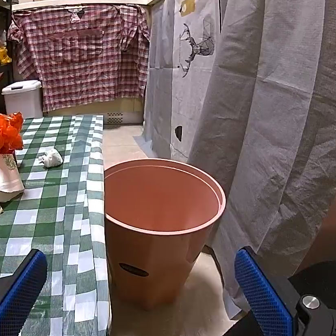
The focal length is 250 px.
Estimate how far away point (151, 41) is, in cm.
122.0
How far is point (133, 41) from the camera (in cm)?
126.7
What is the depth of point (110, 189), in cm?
52.9
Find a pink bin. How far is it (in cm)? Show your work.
Pixel: (163, 178)
Opposite edges: (165, 159), (165, 303)
Size in pixels = 303 - 159 = 144 px
True size: about 32.5 cm
Distance from the camera = focal length * true size / size in pixels = 250 * 32.5 / 144 = 56.4 cm
